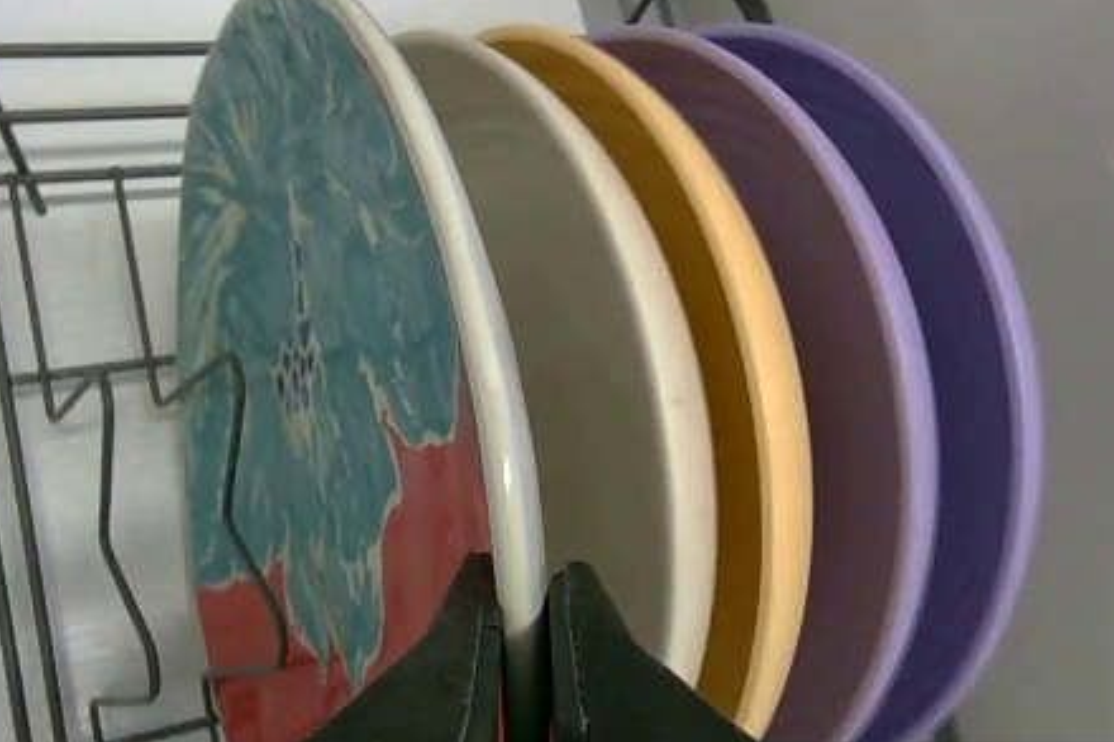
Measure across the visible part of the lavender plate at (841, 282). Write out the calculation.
Physical size ≈ 13.3 cm
Opposite edges: (727, 51), (882, 698)
Size in pixels = √((882 - 727)² + (698 - 51)²) = 665 px
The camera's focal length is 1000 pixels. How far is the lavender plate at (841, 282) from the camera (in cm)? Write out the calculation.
Distance from the camera = focal length · physical size / size in pixels = 1000 · 13.3 / 665 = 20.0 cm
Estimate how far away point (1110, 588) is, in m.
0.337
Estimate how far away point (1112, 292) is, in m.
0.315
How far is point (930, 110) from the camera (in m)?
0.364
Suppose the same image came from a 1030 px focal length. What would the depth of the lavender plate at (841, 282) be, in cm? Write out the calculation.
Distance from the camera = focal length · physical size / size in pixels = 1030 · 13.3 / 665 = 20.6 cm
